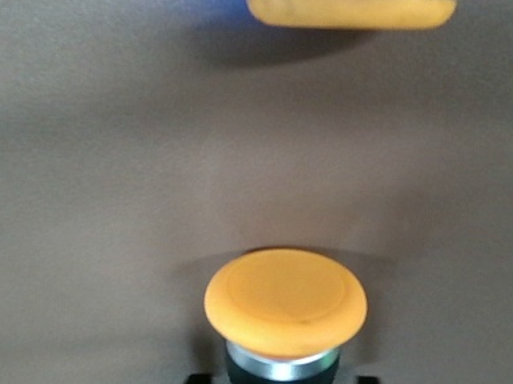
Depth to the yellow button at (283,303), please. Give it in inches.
5

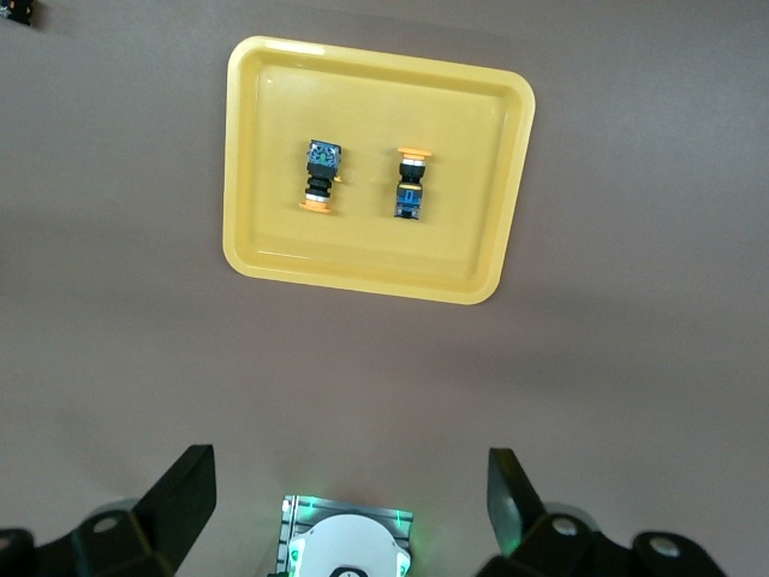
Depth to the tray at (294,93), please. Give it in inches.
21

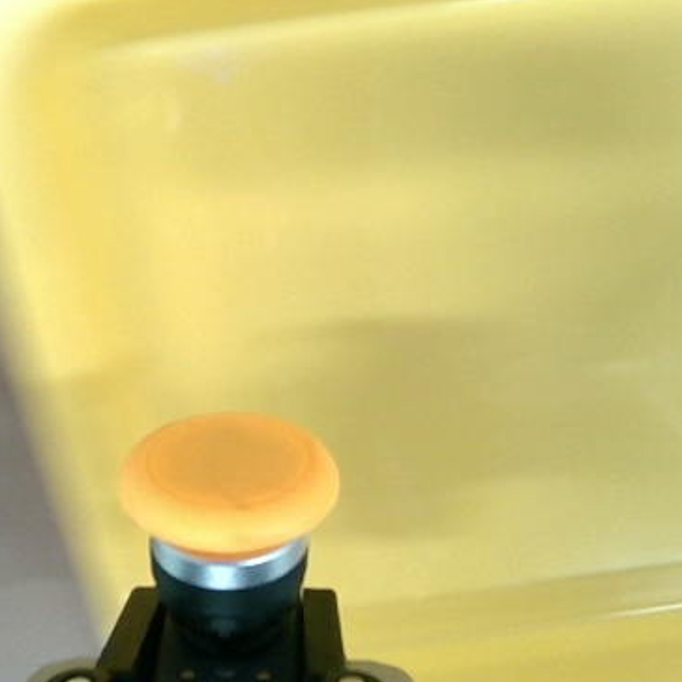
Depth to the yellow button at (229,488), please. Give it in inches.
5

